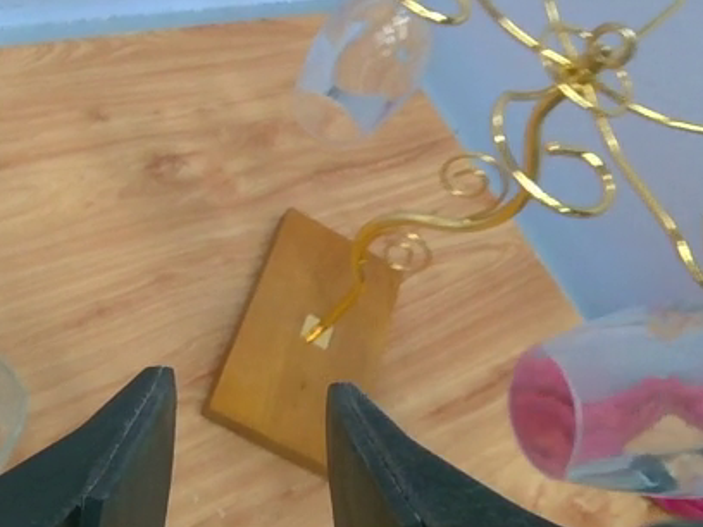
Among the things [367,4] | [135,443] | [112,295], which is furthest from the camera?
[112,295]

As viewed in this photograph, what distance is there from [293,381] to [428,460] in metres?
0.475

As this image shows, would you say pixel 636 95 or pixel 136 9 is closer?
pixel 136 9

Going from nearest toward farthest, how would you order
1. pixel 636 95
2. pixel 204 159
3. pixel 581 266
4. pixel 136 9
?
pixel 204 159, pixel 136 9, pixel 636 95, pixel 581 266

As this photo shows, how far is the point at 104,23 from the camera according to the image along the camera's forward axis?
27.01 inches

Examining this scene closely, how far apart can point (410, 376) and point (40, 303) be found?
316 mm

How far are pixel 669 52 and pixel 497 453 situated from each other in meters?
0.413

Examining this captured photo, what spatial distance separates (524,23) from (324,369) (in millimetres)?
477

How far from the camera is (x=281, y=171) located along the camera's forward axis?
701 mm

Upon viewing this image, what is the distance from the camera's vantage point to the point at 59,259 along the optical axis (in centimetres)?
53.7

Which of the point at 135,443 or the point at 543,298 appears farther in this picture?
the point at 543,298

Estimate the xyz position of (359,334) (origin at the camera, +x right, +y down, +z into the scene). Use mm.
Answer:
(4, 60, 623)

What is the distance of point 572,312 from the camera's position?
0.812m

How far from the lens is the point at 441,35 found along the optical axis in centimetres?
92.4

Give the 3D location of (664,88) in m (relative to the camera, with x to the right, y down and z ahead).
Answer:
(0.296, -0.167, 0.765)

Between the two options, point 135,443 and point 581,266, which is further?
point 581,266

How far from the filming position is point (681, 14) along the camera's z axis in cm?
73.7

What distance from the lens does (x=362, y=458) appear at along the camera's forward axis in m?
0.099

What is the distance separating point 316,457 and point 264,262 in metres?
0.175

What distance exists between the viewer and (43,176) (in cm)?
56.5

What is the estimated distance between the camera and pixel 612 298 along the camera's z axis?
856 mm

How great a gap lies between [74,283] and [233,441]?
0.167 meters

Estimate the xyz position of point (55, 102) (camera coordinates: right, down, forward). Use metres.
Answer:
(-0.250, -0.137, 0.608)
